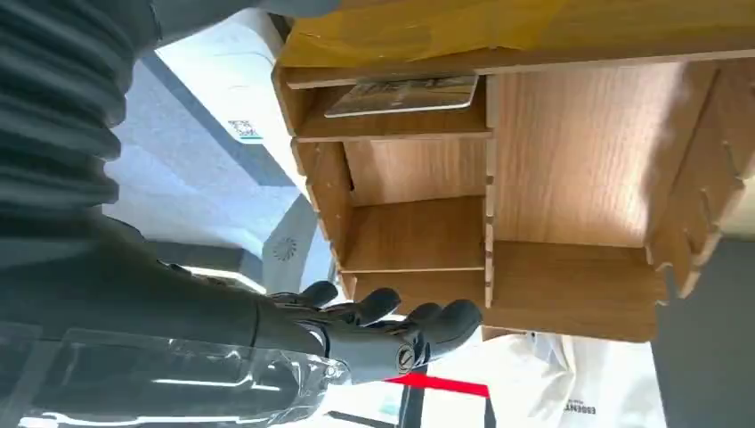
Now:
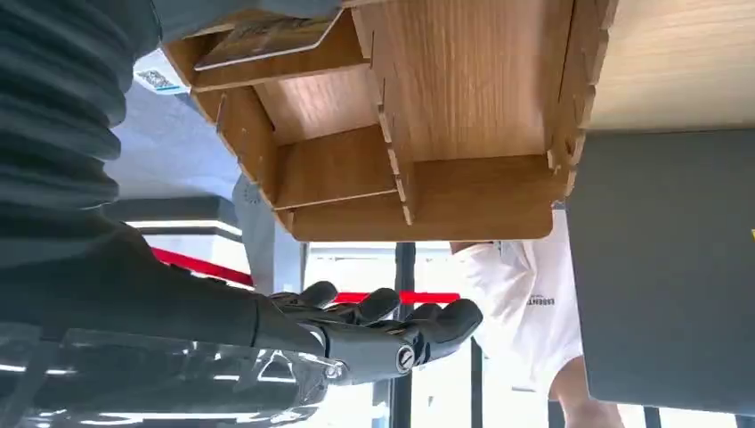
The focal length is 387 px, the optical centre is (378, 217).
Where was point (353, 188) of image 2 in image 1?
[434, 260]
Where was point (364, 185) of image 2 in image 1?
[446, 259]
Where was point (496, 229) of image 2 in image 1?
[586, 324]
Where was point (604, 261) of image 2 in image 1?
[696, 378]
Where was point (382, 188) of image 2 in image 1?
[465, 264]
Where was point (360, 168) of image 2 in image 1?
[442, 239]
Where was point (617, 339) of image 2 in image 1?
out of view
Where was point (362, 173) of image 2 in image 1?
[445, 245]
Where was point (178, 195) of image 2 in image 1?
[205, 243]
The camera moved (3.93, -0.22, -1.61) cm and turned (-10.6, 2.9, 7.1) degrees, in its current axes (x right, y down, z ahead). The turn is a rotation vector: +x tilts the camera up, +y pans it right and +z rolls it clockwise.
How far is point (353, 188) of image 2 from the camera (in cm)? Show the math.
In image 1: (434, 260)
Lens distortion: small
Without the rotation = (434, 260) rotated by (10.6, -2.9, -7.1) degrees = (414, 182)
Shift in x = 414 − 353 = 61 px
Pixels from centre = 414 − 378 = 36 px
Depth = (focal length × move right − pixels from centre × move ahead) ÷ shift = (387 × 3.93 − 36 × (-1.61)) ÷ 61 = (1520.91 − (-57.96)) ÷ 61 = 1578.87 ÷ 61 = 25.9 cm
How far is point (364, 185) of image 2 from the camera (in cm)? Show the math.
In image 1: (446, 259)
Lens distortion: small
Without the rotation = (446, 259) rotated by (10.6, -2.9, -7.1) degrees = (426, 180)
Shift in x = 426 − 364 = 62 px
Pixels from centre = 426 − 378 = 48 px
Depth = (focal length × move right − pixels from centre × move ahead) ÷ shift = (387 × 3.93 − 48 × (-1.61)) ÷ 62 = (1520.91 − (-77.28)) ÷ 62 = 1598.19 ÷ 62 = 25.8 cm
